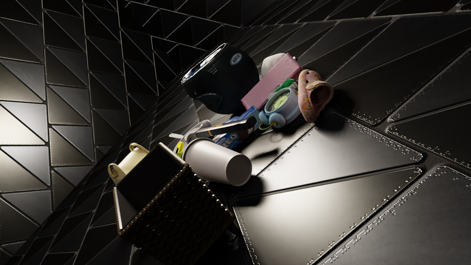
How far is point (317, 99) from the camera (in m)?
0.84
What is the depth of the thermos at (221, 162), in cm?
94.3
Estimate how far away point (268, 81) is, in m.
1.12
